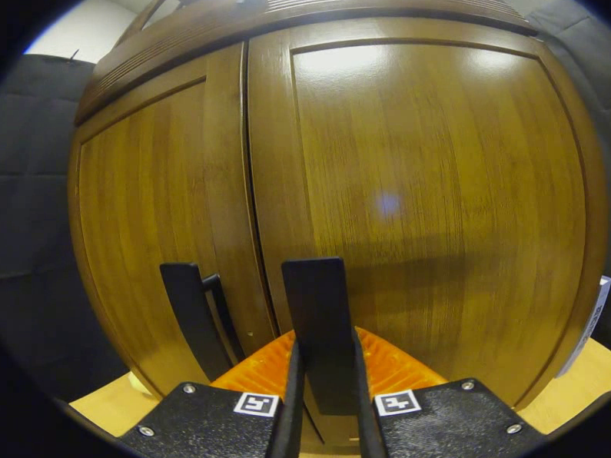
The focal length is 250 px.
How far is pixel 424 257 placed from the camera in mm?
153

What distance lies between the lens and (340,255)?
0.17 m

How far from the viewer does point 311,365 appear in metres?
0.13

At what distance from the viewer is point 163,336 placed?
222mm

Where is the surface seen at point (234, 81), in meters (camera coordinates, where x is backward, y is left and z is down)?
(-0.165, 0.062, -0.137)

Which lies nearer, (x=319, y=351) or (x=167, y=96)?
(x=319, y=351)

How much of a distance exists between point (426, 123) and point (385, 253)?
10.7 cm

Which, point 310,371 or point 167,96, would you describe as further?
point 167,96

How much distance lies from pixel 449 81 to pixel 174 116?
0.23 meters

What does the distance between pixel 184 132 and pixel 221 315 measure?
0.579 ft

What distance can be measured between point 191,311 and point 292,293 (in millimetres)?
84

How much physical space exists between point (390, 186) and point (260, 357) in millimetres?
142

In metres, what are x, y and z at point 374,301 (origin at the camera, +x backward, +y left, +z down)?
(-0.164, -0.048, 0.060)

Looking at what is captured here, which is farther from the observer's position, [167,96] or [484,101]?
[167,96]

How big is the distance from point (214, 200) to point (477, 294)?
21.9 cm

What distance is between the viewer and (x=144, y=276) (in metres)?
0.21

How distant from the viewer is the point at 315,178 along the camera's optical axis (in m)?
0.16

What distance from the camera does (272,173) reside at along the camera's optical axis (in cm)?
16.6

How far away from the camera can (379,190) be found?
15.3 centimetres

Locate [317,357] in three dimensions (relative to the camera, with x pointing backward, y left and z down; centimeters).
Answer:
(-13.1, -0.5, 8.9)

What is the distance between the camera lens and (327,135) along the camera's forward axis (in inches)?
6.09
